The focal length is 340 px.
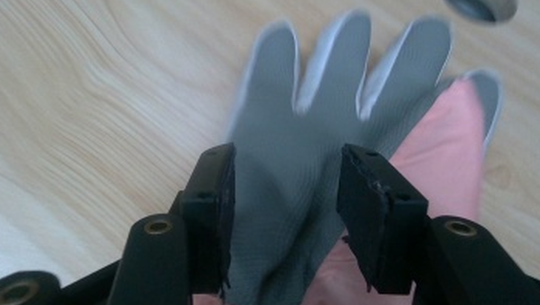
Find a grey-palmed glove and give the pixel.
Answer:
(314, 104)

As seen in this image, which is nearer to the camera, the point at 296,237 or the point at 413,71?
the point at 296,237

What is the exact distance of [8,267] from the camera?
0.125m

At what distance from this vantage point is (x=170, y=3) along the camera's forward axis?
7.21 inches

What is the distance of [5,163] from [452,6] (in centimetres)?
25.5

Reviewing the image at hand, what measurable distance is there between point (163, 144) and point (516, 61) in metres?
0.203

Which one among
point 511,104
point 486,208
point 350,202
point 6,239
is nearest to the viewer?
point 350,202

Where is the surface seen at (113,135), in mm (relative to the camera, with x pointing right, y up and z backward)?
(-72, 8, -151)

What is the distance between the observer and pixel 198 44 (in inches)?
6.92

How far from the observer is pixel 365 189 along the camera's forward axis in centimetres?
8.5

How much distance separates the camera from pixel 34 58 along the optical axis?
0.160 metres

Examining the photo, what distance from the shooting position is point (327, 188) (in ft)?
0.485

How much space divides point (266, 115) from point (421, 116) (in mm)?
77

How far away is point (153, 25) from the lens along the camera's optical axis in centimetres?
17.7

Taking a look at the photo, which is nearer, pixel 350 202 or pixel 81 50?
pixel 350 202

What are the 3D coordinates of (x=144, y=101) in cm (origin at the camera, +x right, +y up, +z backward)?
(-6.0, 2.4, -15.9)

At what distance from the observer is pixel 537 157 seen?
17.7cm

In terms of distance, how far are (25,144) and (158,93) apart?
0.205 feet
